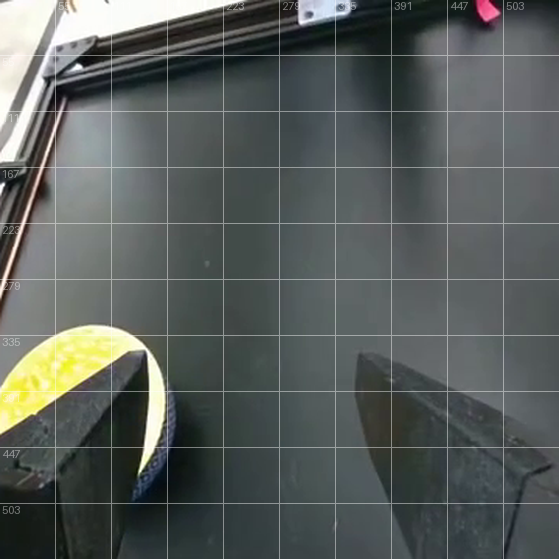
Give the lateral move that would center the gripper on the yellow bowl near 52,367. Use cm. Should be 12 centimeters to the left.
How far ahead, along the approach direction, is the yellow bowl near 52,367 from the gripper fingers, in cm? Around 21 centimeters forward.
